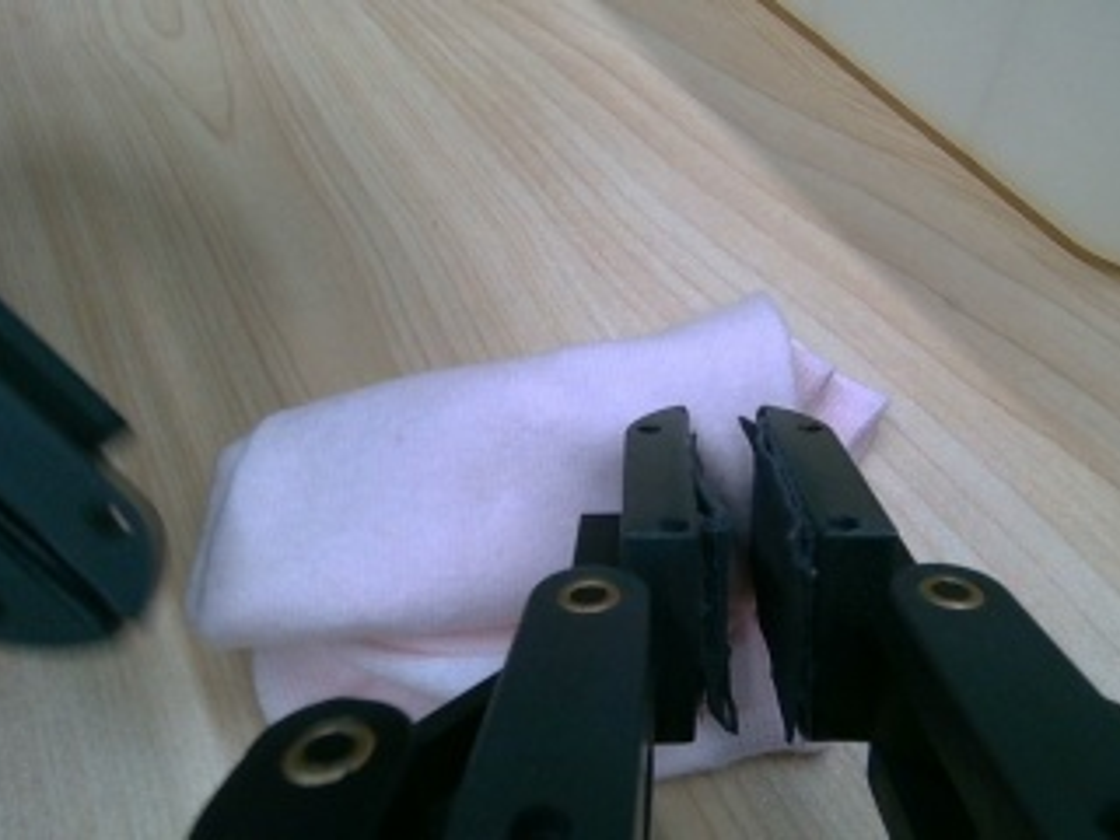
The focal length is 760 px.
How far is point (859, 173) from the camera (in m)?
0.179
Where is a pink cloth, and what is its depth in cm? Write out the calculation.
Position in the image: (404, 498)
Edge pixels: (209, 643), (779, 320)
Size in pixels = sqrt((779 - 209)^2 + (643 - 320)^2) = 655 px
Real size ≈ 8.0 cm
Depth = focal length * real size / size in pixels = 760 * 8.0 / 655 = 9.3 cm
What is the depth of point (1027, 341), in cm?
15.3
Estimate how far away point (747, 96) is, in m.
0.194
